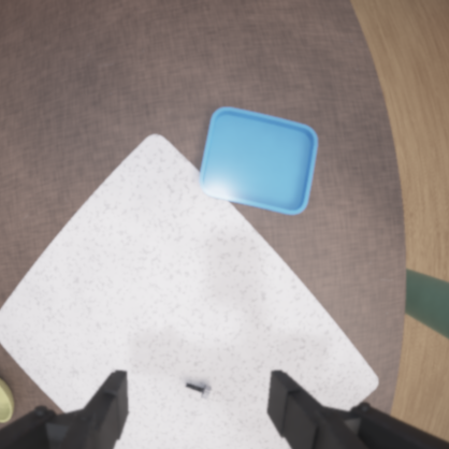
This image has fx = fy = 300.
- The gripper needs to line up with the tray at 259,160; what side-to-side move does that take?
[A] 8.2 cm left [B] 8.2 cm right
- B
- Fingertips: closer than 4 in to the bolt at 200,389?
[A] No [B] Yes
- A
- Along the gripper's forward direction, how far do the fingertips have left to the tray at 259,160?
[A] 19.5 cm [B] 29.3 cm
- A
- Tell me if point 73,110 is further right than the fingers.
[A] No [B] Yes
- A
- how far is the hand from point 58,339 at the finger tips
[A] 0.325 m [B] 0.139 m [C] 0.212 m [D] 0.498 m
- A
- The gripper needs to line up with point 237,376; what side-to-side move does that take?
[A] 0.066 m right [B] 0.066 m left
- A
